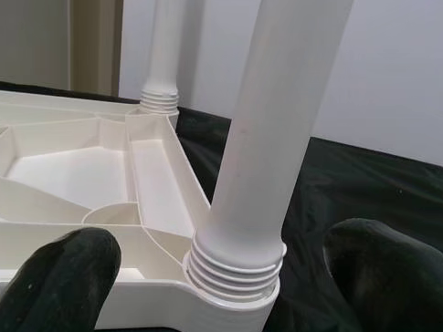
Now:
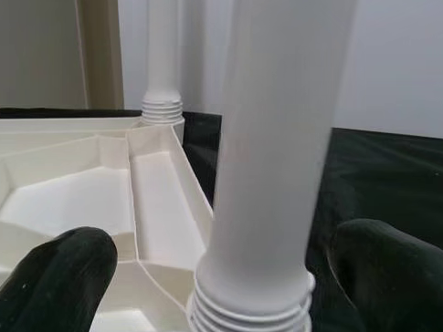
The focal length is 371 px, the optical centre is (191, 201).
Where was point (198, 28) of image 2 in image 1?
[197, 28]
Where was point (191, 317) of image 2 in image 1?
[187, 271]
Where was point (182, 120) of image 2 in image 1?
[176, 113]
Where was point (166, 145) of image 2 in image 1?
[160, 134]
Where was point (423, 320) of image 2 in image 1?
on the gripper
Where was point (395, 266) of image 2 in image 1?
on the gripper
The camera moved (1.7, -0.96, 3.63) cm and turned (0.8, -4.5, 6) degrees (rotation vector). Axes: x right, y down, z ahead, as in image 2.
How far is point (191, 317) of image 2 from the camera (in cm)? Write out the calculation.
Same point in image 1: (187, 271)
Lens distortion: small
With the camera's turn undone = (187, 271) rotated by (-0.8, 4.5, -6) degrees = (224, 275)
Parallax in y = 275 - 317 = -42 px
Pixels from centre = 275 - 201 = 74 px
Depth = (focal length * move down - pixels from centre * move ahead) / parallax = (371 * (-0.96) - 74 * 3.63) / (-42) = (-356.16 - 268.62) / (-42) = -624.78 / (-42) = 14.9 cm
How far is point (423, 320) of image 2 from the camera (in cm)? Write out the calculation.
Same point in image 1: it moves with the camera, so can't triangulate
Depth: about 6.4 cm
